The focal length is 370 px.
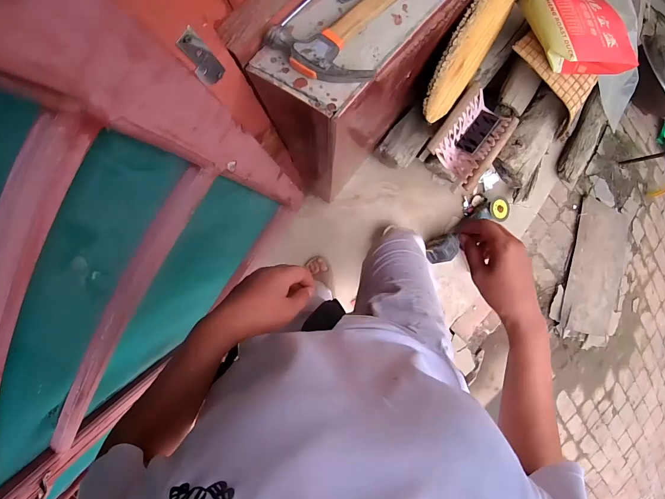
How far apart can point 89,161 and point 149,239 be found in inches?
47.12

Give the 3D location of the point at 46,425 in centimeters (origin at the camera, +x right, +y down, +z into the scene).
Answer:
(-39.3, 23.5, 34.6)

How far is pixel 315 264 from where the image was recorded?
135.4 centimetres

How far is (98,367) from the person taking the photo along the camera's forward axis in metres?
0.37

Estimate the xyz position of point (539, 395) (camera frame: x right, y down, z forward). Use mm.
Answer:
(238, 148, 335)

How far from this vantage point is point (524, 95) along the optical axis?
1074mm

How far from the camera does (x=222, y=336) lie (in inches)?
14.04

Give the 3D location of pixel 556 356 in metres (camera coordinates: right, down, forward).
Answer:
(1.421, 0.587, 1.891)

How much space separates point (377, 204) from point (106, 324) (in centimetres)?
113.4

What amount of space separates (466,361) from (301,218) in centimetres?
103.4

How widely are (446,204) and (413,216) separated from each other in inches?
6.21

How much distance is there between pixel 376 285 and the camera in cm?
70.2

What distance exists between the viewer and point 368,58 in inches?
13.62

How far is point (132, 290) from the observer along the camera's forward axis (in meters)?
0.36

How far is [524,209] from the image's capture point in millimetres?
1457

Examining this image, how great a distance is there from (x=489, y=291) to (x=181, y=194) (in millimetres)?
343

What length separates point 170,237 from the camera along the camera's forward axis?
36.9 cm
